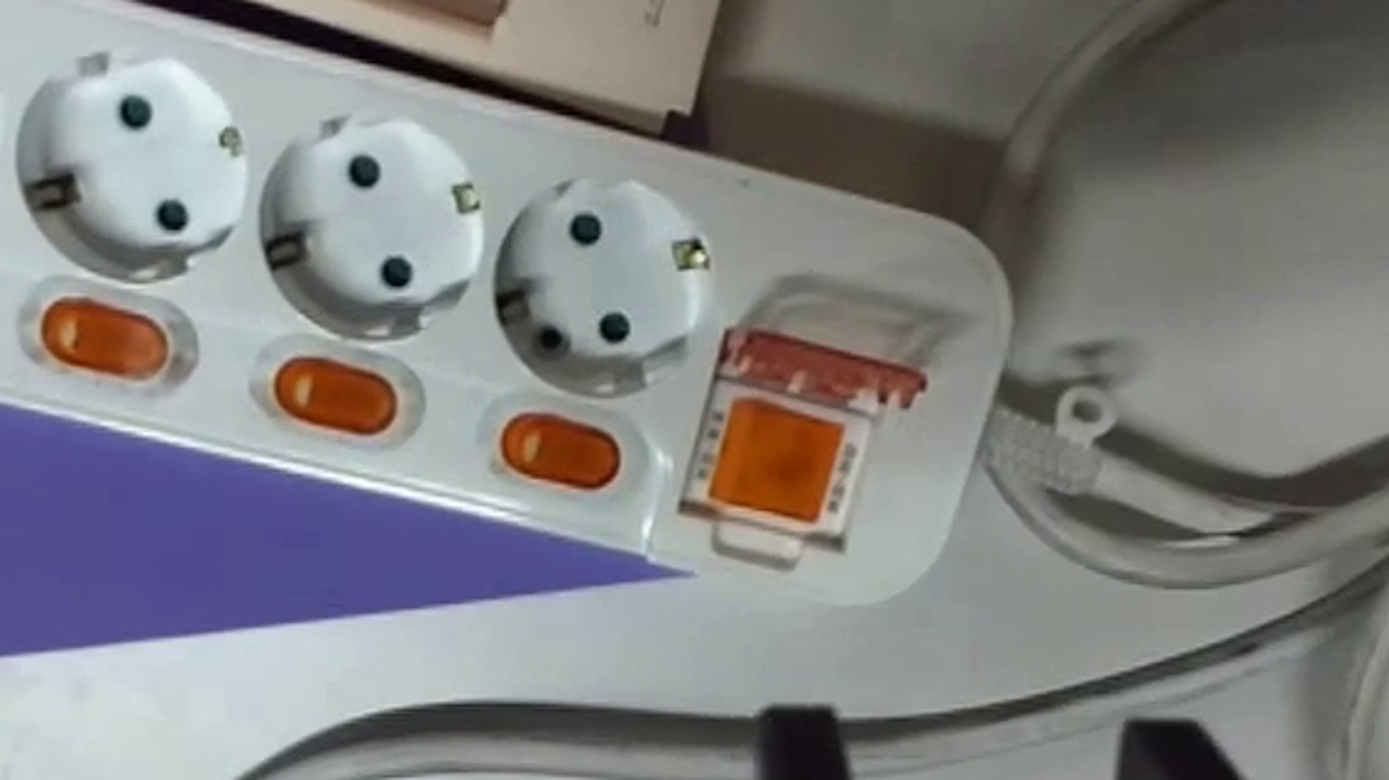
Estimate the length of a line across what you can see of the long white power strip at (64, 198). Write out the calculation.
Real span ≈ 7.3 cm
Endpoints: (9, 404), (117, 5)
Span in pixels = sqrt((117 - 9)^2 + (404 - 5)^2) = 413 px
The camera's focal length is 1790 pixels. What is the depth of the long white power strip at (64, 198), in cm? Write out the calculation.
Distance = focal length * real span / span in pixels = 1790 * 7.3 / 413 = 31.6 cm
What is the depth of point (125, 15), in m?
0.303
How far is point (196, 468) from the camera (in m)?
0.367
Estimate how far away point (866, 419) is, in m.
0.332
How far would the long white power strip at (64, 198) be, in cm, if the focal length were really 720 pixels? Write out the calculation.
Distance = focal length * real span / span in pixels = 720 * 7.3 / 413 = 12.7 cm
